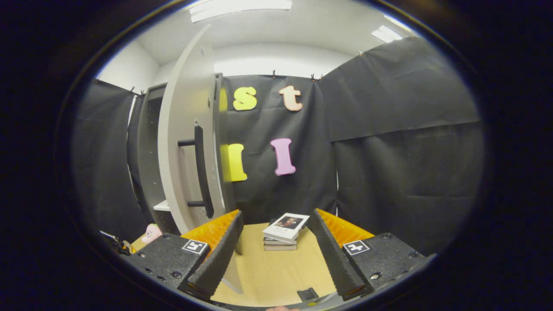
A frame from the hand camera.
Guess how far pixel [262, 199] is from the lens. Answer in inches. Tell me briefly.
Answer: Its depth is about 43.4 in.
Please tell me whether pixel [318, 144] or pixel [354, 177] is farther from the camera. Tell me briefly.
Answer: Pixel [318, 144] is further.
how far away is pixel [319, 62] from the camera in this shot
Answer in inches. Tell me briefly.
Answer: Depth: 48.1 in.
